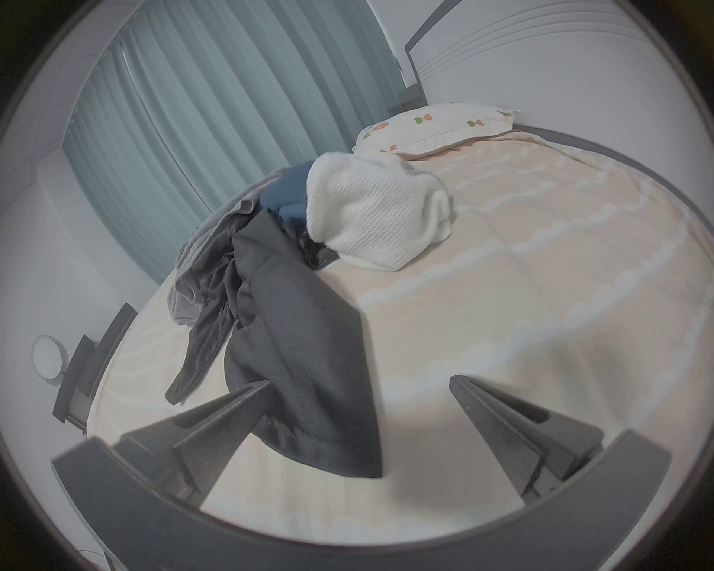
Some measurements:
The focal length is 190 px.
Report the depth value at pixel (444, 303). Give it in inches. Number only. 5.0
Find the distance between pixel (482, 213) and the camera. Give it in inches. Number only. 7.0
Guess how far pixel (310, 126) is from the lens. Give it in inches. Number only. 39.7
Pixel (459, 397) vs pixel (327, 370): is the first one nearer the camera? Yes.
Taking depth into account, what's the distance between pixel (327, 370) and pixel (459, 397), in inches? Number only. 2.9
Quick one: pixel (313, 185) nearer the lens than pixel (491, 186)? Yes.
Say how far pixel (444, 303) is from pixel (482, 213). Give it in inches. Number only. 5.0
